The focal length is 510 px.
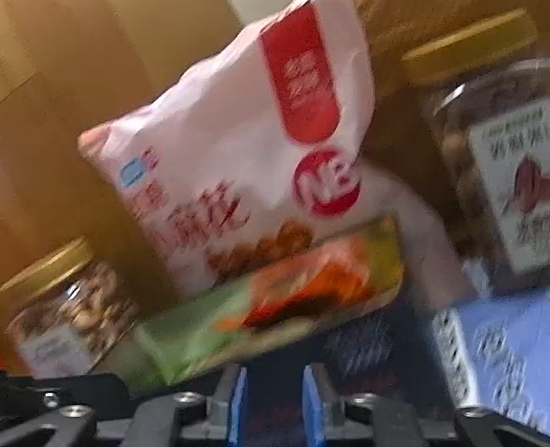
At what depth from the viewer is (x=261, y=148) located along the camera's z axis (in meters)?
0.333

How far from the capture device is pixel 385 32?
34.7cm

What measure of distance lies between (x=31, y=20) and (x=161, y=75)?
0.137m

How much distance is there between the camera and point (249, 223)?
0.336 meters

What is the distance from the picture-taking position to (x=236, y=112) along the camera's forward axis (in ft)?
1.102

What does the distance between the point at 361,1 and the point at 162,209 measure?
212 mm

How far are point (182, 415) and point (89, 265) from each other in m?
0.349

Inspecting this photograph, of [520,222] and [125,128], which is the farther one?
[125,128]

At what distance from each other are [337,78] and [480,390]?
0.683 feet

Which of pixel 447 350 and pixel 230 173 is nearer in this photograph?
pixel 447 350

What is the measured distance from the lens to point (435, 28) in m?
0.339

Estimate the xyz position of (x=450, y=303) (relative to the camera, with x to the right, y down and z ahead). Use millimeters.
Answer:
(120, 53, 330)

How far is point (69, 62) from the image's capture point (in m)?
0.403

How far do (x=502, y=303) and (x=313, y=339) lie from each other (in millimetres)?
158

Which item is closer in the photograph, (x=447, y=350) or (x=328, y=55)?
(x=447, y=350)

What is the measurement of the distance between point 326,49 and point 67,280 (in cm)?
26.5

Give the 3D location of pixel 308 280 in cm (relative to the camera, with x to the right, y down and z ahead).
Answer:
(2.0, 3.3, 30.0)

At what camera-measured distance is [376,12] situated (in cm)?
34.5

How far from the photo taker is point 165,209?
1.198ft

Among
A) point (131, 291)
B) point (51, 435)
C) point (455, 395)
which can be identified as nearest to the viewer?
point (51, 435)

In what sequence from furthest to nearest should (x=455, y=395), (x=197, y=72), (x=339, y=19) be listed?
1. (x=197, y=72)
2. (x=339, y=19)
3. (x=455, y=395)

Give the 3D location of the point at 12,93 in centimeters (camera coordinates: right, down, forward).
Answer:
(-24.3, -12.5, 41.9)

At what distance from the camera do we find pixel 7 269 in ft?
1.591
